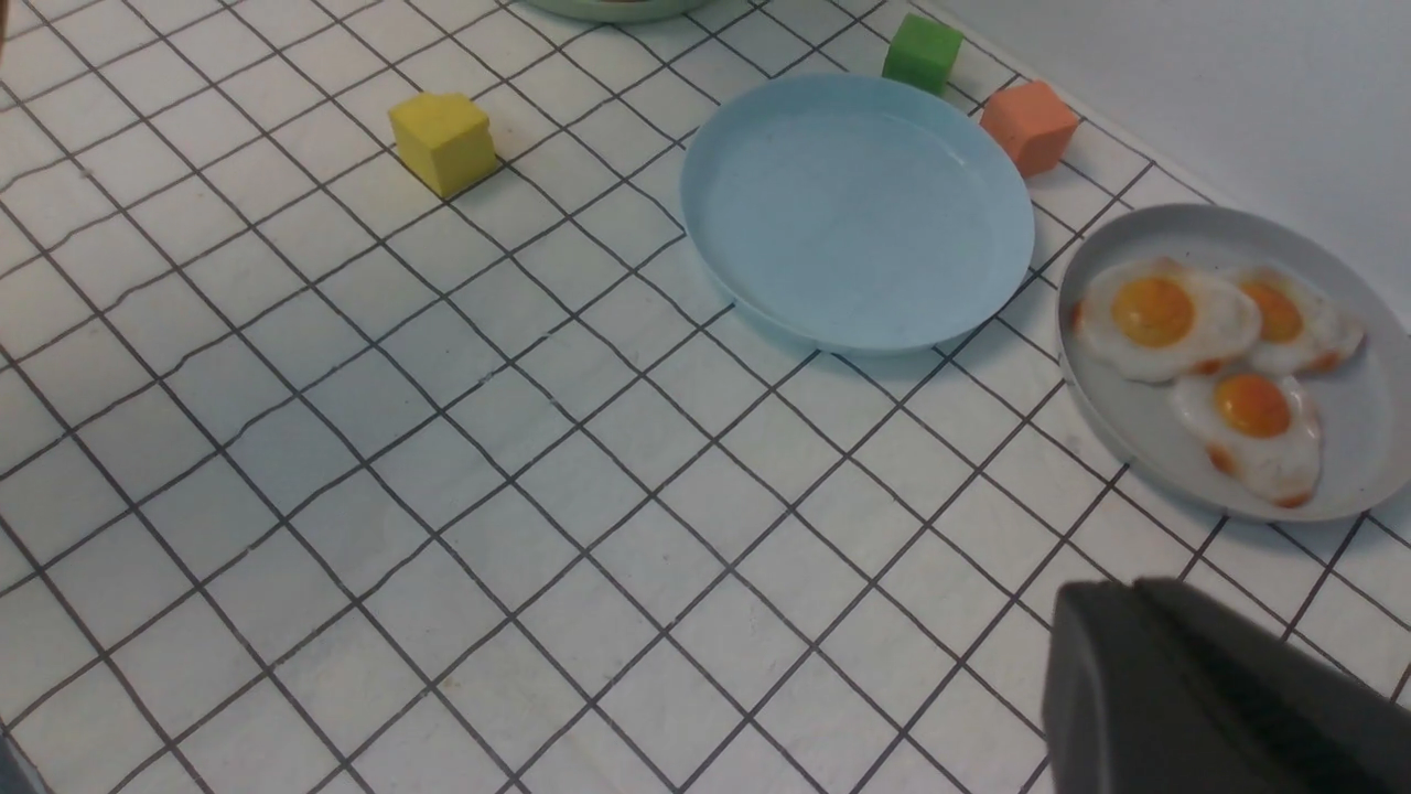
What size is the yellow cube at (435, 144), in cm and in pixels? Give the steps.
Actual size: about 5.1 cm
Opposite edges: (403, 161), (487, 119)
Apparent size = sqrt((487 - 403)^2 + (161 - 119)^2) = 94 px
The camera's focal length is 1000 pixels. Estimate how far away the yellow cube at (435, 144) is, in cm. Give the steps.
Distance from the camera = focal length * actual size / apparent size = 1000 * 5.1 / 94 = 54.3 cm
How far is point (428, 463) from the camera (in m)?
0.443
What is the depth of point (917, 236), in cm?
53.7
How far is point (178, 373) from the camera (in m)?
0.454
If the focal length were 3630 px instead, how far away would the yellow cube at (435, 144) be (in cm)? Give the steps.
Distance from the camera = focal length * actual size / apparent size = 3630 * 5.1 / 94 = 196.9 cm
